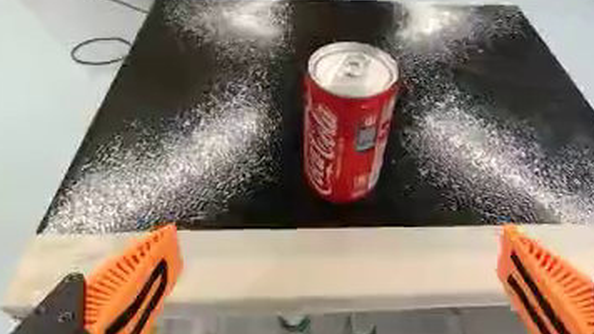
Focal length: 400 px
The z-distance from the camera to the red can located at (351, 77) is 23.9 cm.
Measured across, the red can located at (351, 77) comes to 5.5 cm.
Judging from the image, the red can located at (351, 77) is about 11.3 cm long.
